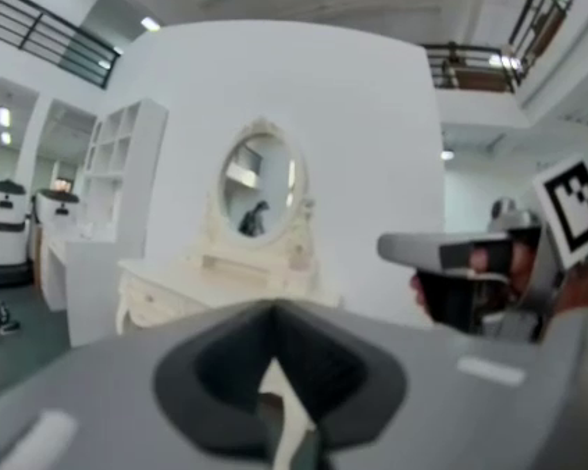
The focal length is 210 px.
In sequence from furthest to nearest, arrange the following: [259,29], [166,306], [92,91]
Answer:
[92,91] > [259,29] > [166,306]

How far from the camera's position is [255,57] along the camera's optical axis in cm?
108.6

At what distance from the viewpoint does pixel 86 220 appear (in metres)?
1.334

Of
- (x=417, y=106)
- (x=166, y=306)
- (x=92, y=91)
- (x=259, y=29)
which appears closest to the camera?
(x=166, y=306)

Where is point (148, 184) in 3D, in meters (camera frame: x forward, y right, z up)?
(1.321, -1.094, 0.351)

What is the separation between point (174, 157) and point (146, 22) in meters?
3.944

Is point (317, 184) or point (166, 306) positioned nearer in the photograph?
point (166, 306)

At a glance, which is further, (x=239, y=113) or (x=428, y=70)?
(x=239, y=113)

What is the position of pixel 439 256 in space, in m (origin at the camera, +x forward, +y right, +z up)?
(0.134, 0.101, -0.018)

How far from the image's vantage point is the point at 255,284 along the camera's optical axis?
93.2cm

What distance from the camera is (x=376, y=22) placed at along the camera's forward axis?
2.736 m

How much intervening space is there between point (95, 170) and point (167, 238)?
1.022m

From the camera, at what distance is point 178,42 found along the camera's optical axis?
136.9 centimetres

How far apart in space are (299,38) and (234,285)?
1495mm

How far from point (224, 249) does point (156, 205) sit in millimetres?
738

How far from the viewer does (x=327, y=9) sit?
9.200ft

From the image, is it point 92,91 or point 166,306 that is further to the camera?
point 92,91

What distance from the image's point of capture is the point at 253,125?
3.280ft

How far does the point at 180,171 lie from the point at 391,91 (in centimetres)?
137.4

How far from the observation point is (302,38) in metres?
0.981

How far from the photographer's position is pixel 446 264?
130 mm

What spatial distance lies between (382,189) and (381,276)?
37.3 cm

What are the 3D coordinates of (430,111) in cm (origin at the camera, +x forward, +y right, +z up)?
(80.2, 66.1, 54.7)
